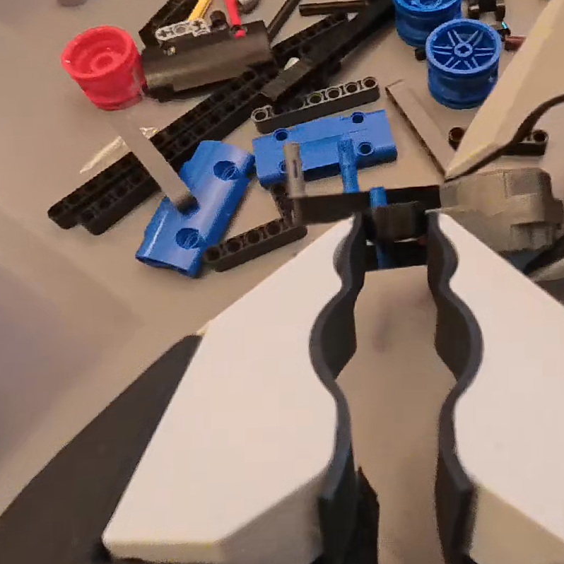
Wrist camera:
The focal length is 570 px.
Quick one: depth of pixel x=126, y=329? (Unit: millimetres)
224 millimetres
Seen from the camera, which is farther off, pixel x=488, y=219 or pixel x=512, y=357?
Pixel x=488, y=219
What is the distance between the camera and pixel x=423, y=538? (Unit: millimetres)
165 millimetres
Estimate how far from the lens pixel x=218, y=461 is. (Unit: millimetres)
76 millimetres
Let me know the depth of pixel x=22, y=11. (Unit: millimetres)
324 millimetres
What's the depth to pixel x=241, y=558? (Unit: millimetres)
66 millimetres
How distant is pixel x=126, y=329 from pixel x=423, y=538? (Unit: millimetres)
128 millimetres
